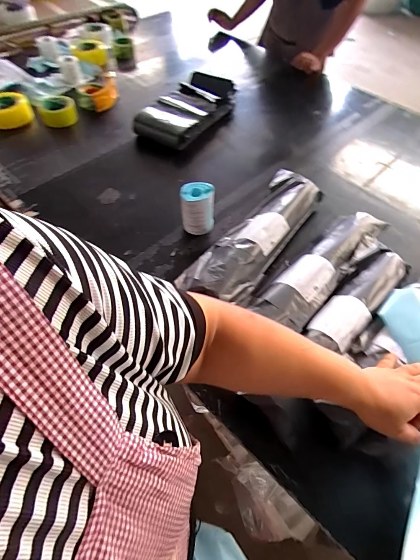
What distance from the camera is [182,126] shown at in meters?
0.922

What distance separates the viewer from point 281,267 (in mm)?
677

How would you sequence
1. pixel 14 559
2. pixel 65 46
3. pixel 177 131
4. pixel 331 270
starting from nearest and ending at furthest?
pixel 14 559 → pixel 331 270 → pixel 177 131 → pixel 65 46

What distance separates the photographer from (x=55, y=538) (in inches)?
7.03

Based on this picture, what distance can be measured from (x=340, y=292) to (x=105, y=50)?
1237mm

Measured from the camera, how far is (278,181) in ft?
2.528

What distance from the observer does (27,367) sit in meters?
0.176

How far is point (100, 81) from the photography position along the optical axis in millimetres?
1048

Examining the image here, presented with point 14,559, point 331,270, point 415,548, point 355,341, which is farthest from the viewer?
point 331,270

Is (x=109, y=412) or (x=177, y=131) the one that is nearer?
(x=109, y=412)

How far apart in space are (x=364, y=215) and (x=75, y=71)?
1.047 metres

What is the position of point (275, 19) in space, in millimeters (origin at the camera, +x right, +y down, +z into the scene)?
(274, -1083, 1334)

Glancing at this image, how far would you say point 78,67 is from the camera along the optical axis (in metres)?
1.086

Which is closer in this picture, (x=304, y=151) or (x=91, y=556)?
(x=91, y=556)

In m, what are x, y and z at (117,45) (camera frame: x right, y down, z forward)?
(-0.332, -0.841, 1.165)

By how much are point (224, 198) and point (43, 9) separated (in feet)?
3.708

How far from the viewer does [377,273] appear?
0.602 m

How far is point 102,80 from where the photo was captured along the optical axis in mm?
1032

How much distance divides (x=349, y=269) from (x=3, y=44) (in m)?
1.472

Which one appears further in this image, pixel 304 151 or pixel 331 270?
pixel 304 151

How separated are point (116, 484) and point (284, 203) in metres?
0.628

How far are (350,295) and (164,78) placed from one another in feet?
3.153

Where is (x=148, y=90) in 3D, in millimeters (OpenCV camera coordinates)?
(-219, -673, 1150)
